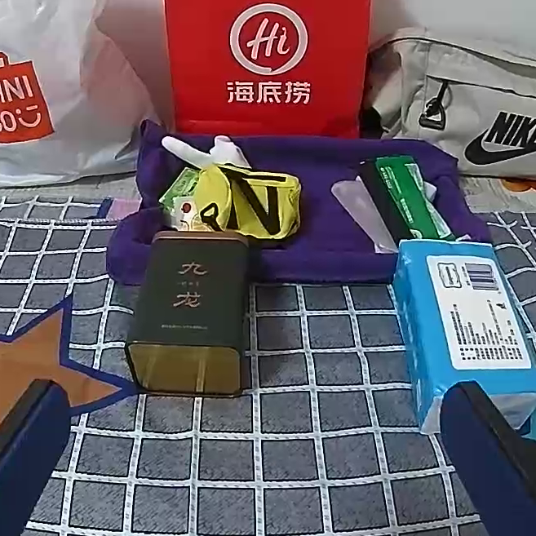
<question>If the robot grabbed at the view's centre and missed the green pack, which way should the next attempt move, right or left? Format: JSON</question>
<answer>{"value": "right"}</answer>
<question>Should the camera pan right to bring the grey Nike bag at x=493, y=114 to the centre of the shot? Format: JSON</question>
<answer>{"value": "yes"}</answer>
<question>Pushing the green pack from its left side in the image, would it travel toward the edge or the middle of the photo? Format: JSON</question>
<answer>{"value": "the edge"}</answer>
<question>Suppose the grey Nike bag at x=493, y=114 gets bumped rightward in the photo. Does that move it toward the centre? Format: JSON</question>
<answer>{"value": "no"}</answer>
